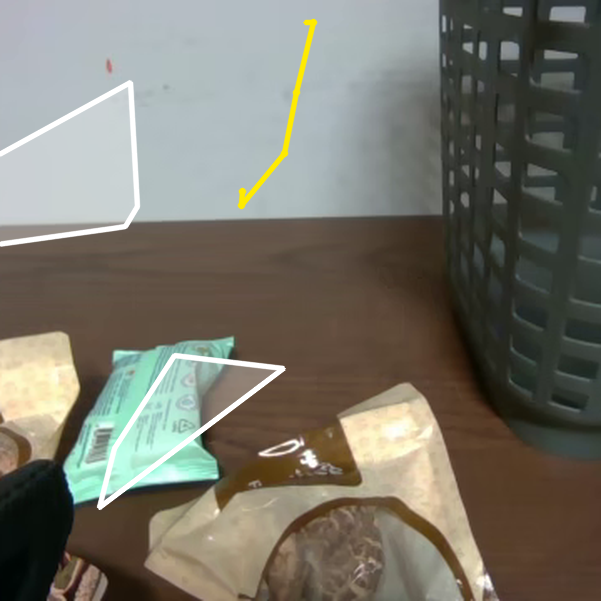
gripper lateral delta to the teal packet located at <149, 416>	10 centimeters left
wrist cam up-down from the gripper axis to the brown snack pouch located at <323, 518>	11 centimeters down
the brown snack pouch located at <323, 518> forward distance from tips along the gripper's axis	10 centimeters
